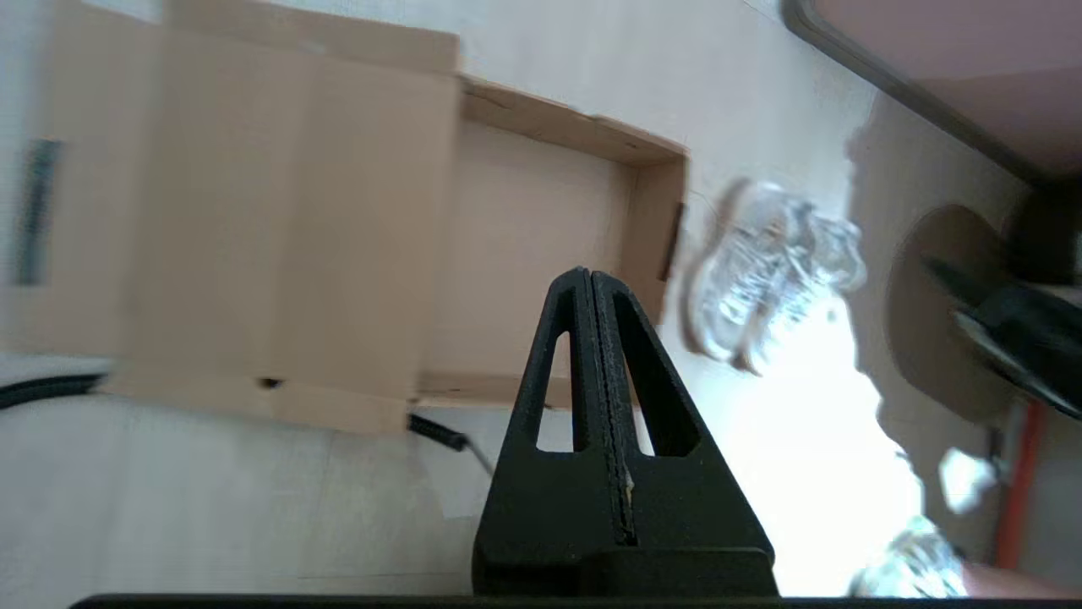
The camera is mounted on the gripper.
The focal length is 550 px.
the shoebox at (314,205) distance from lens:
59.6 cm.
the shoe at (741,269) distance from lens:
89.3 cm.
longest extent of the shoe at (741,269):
29.9 cm.
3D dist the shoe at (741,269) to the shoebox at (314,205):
64.5 cm.
